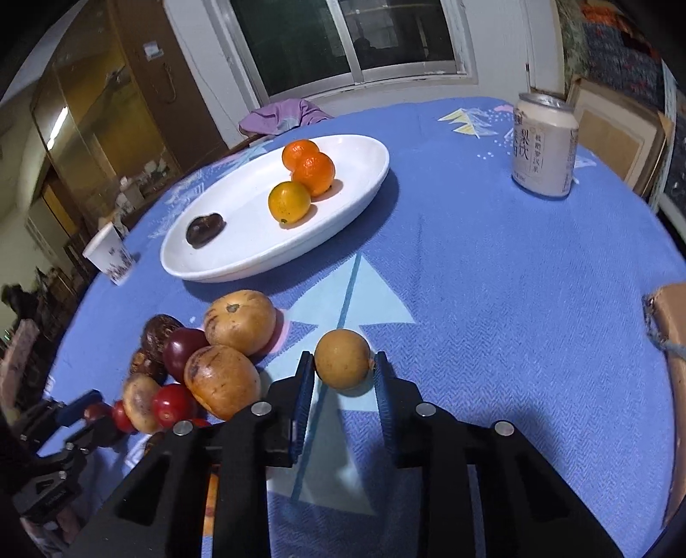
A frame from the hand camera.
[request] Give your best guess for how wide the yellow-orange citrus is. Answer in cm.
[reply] 3.8
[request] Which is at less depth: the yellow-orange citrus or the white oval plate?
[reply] white oval plate
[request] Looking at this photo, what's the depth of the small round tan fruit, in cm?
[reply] 11.3
